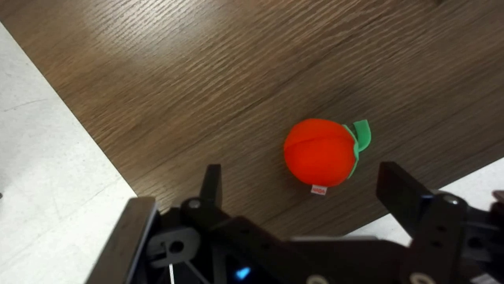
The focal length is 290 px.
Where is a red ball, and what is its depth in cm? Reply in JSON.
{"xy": [320, 151], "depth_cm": 21.0}
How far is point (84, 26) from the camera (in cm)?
23.3
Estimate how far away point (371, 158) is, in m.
0.249
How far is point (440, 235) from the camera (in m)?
0.088
